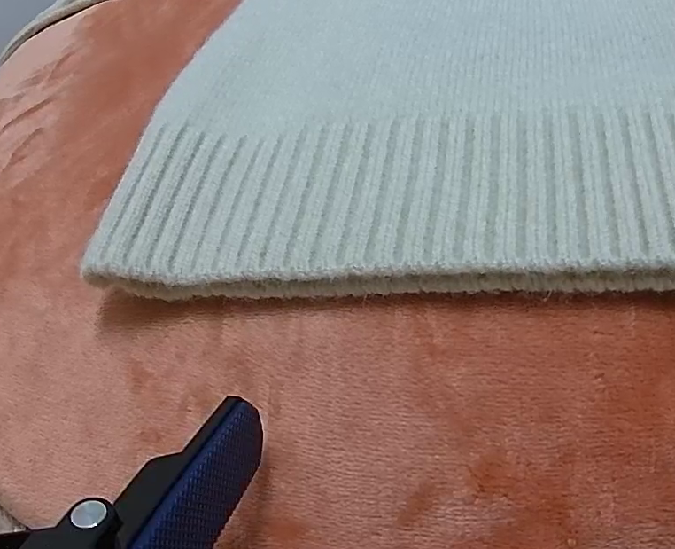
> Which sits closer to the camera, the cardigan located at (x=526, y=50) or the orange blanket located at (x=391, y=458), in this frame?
orange blanket
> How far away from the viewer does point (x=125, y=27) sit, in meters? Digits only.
0.349
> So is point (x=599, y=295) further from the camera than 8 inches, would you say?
no
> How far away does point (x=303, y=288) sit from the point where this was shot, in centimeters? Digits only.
14.6
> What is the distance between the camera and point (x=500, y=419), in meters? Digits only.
0.114
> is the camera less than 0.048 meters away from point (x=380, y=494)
no
